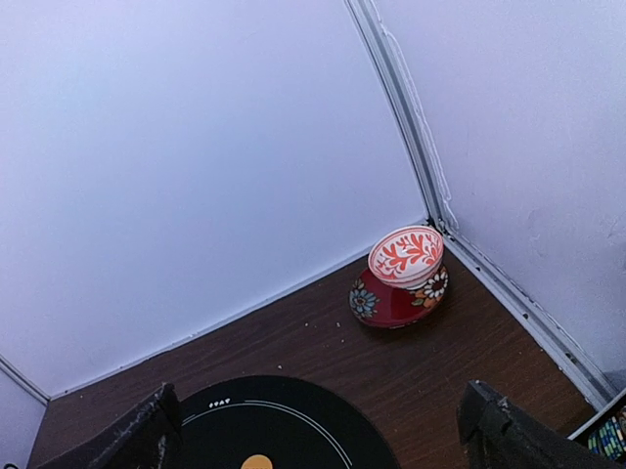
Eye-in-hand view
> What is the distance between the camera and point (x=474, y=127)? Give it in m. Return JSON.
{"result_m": 0.361}
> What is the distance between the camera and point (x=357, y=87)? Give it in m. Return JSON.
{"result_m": 0.499}
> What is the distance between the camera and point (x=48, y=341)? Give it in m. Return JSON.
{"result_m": 0.602}
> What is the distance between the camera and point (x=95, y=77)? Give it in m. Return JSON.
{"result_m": 0.402}
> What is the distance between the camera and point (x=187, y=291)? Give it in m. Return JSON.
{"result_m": 0.608}
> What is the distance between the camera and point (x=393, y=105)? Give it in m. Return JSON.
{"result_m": 0.511}
